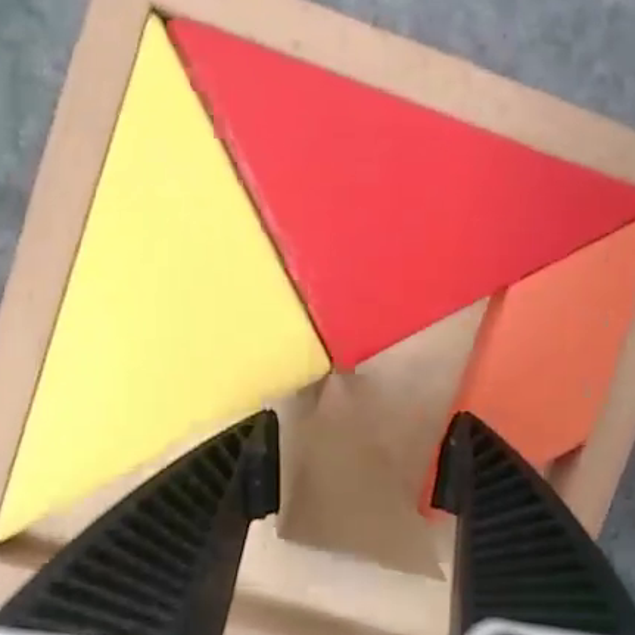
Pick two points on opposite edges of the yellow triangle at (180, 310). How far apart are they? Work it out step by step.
Actual size ≈ 5.0 cm
Edge pixels: (68, 276), (328, 356)
Size in pixels = √((328 − 68)² + (356 − 276)²) = 272 px
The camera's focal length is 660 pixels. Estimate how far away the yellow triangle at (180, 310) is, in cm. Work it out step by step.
Distance from the camera = focal length × actual size ÷ size in pixels = 660 × 5.0 ÷ 272 = 12.1 cm
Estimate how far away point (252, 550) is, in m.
0.136
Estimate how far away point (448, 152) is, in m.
0.126
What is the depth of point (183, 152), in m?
0.122
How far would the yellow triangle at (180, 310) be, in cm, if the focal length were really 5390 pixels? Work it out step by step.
Distance from the camera = focal length × actual size ÷ size in pixels = 5390 × 5.0 ÷ 272 = 99.1 cm
